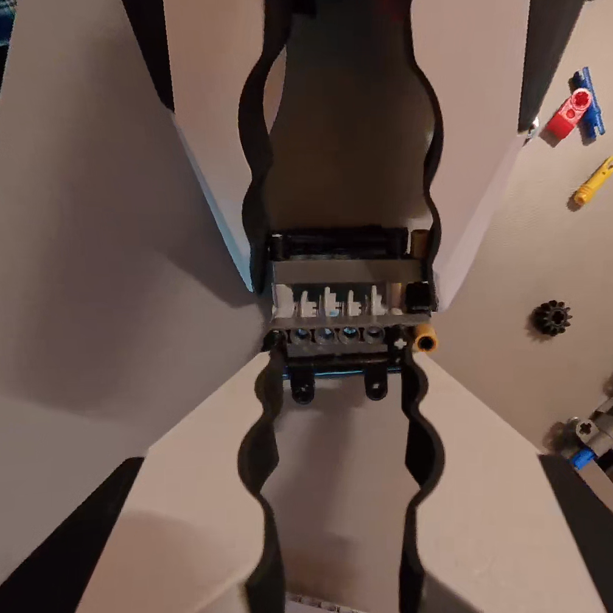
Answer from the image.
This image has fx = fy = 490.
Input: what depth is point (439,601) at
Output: It's 2.4 inches away.
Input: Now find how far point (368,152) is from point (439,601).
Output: Roughly 6.5 inches.
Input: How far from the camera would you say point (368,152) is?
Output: Approximately 7.7 inches.
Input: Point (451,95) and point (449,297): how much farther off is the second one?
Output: Something like 1.6 inches.
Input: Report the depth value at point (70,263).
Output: Point (70,263) sits about 7.7 inches away.
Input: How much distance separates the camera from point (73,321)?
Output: 7.7 inches.
